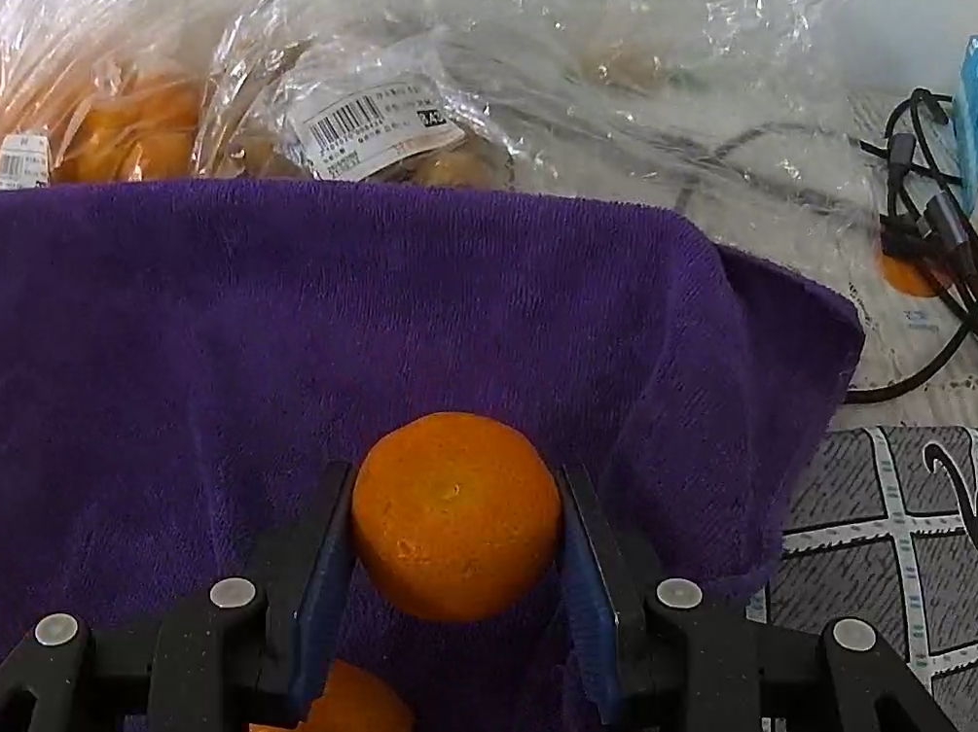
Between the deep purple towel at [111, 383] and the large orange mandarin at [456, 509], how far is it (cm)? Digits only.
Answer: 13.2
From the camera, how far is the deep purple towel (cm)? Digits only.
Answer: 16.8
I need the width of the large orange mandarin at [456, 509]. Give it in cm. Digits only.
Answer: 3.6
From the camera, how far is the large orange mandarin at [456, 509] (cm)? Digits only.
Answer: 9.6
